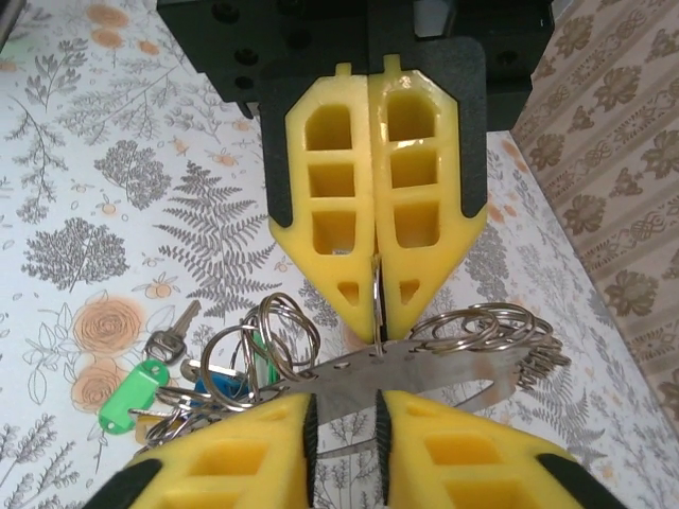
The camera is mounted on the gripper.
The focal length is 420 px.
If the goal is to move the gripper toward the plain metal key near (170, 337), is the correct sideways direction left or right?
left

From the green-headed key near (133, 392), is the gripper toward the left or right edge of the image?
right

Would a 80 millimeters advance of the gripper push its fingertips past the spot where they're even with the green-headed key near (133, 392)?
no

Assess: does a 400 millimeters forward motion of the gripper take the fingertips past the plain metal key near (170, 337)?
yes

